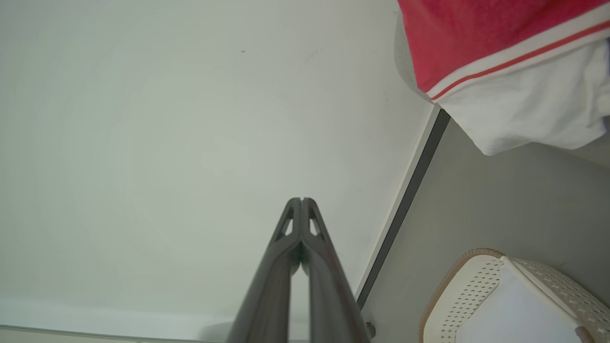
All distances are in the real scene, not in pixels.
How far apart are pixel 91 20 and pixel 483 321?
108.2cm

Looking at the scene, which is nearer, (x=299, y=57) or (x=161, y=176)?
(x=299, y=57)

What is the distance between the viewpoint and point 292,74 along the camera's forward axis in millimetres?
586

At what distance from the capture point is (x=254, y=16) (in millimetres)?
524

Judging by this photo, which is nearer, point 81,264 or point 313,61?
point 313,61

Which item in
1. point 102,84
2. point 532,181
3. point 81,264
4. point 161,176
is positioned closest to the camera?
point 532,181

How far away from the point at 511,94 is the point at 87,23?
80.4cm

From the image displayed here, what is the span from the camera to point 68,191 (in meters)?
0.69

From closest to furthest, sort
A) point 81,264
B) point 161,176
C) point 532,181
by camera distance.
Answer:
point 532,181, point 161,176, point 81,264

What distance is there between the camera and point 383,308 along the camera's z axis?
916 mm

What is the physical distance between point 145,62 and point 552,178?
2.968ft

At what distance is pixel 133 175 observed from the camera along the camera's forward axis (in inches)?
26.96

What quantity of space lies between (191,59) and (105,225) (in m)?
0.62

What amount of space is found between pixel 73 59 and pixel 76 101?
104 mm

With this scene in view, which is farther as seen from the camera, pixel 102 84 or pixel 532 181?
pixel 102 84

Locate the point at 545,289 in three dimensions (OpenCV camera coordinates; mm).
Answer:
(304, 125, 273)

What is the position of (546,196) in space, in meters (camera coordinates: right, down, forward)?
(0.449, 0.010, 0.406)

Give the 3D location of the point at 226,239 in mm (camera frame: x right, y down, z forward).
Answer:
(-273, 173, 814)

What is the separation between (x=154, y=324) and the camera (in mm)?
1003

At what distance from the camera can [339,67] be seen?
0.58 meters

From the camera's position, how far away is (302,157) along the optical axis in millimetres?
689

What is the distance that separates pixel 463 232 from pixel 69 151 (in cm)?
110.7

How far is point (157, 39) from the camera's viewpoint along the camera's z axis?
532 millimetres
